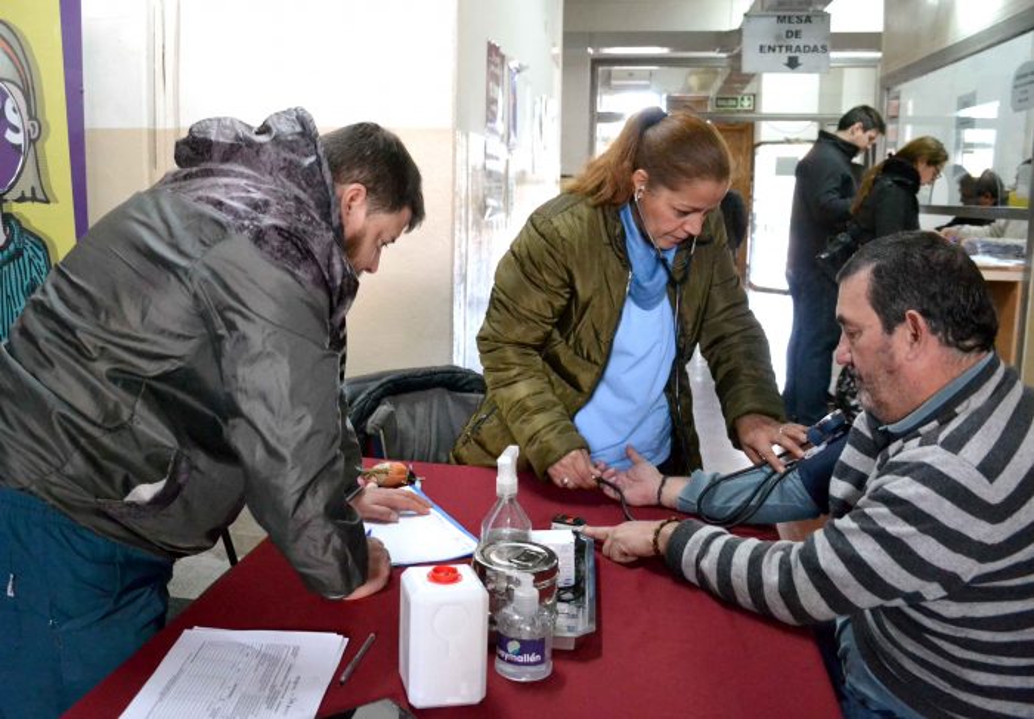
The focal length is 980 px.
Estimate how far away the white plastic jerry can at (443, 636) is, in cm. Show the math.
Opposite edges: (443, 564), (443, 707)
Actual size parallel to the image plane ≈ 15.5 cm
Size in the image = 707 − 564 = 143 px
Distance from the camera = focal length × actual size ÷ size in the image = 980 × 15.5 ÷ 143 = 106.2 cm
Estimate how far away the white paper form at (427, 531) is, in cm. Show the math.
Opposite edges: (405, 487), (467, 557)
Actual size parallel to the image plane ≈ 15.0 cm
Size in the image = √((467 − 405)² + (557 − 487)²) = 94 px
Distance from the camera = focal length × actual size ÷ size in the image = 980 × 15.0 ÷ 94 = 156.4 cm
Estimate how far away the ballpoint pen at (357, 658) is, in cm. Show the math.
Opposite edges: (374, 632), (339, 684)
Actual size parallel to the image plane ≈ 7.3 cm
Size in the image = √((374 − 339)² + (684 − 632)²) = 63 px
Distance from the camera = focal length × actual size ÷ size in the image = 980 × 7.3 ÷ 63 = 113.6 cm
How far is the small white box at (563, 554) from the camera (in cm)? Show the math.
Opposite edges: (559, 529), (559, 587)
Actual size parallel to the image plane ≈ 8.0 cm
Size in the image = 587 − 529 = 58 px
Distance from the camera = focal length × actual size ÷ size in the image = 980 × 8.0 ÷ 58 = 135.2 cm
